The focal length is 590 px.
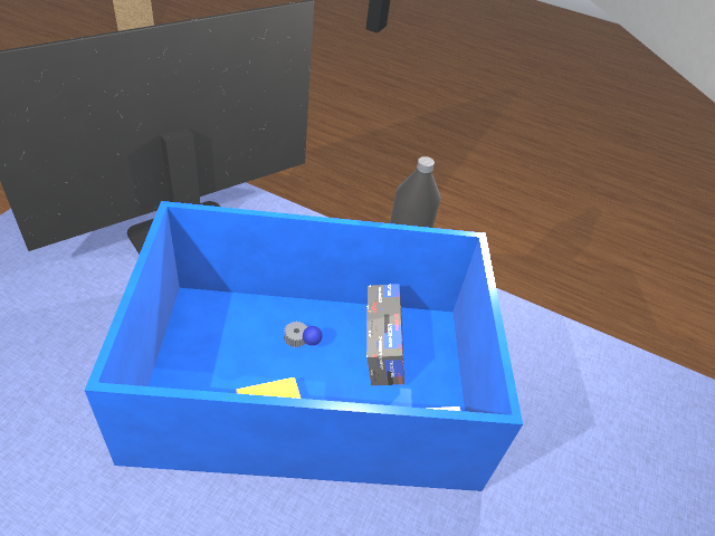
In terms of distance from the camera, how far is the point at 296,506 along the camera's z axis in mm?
923

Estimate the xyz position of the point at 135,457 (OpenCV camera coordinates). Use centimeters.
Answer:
(-34.6, 29.6, 91.4)

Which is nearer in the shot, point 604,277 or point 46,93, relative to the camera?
point 46,93

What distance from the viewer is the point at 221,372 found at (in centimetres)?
107.6

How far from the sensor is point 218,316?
1165 mm

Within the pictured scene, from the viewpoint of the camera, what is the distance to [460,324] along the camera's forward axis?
116.6 centimetres

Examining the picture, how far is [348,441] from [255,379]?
0.277 m

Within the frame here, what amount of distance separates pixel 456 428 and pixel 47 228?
81.8cm

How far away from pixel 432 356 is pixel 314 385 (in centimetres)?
24.4

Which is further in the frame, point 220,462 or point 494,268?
point 494,268

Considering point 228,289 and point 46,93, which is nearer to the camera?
point 46,93

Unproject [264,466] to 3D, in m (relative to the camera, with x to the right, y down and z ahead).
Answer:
(-0.148, 0.314, 0.927)

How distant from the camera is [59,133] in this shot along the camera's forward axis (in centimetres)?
98.6

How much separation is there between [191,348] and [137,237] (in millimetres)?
331

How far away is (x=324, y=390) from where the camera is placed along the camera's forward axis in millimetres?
1074

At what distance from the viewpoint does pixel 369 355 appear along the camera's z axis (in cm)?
102.9

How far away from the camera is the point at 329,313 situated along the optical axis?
120.3 cm

